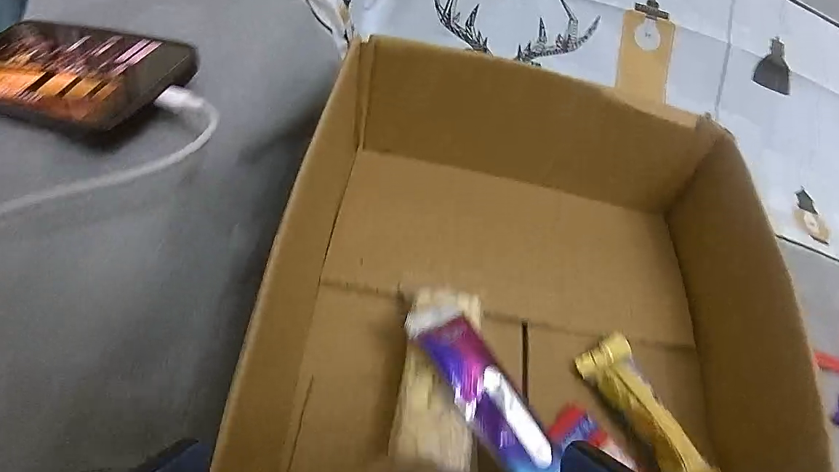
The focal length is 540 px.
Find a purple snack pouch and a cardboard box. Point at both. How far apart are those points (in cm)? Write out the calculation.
Purple snack pouch: pixel (496, 413), depth ≈ 26.7 cm
Cardboard box: pixel (589, 213), depth ≈ 40.3 cm
Offset across the image ≈ 16.6 cm
Depth offset = 40.3 − 26.7 = 13.6 cm
Total distance = √(offset across the image² + depth offset²) = √(16.6² + 13.6²) = 21.5 cm
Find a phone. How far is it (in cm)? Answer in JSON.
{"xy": [73, 78], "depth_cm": 21.8}
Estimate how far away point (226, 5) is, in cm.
29.6
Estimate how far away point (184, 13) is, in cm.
27.9
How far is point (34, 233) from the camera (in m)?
0.18
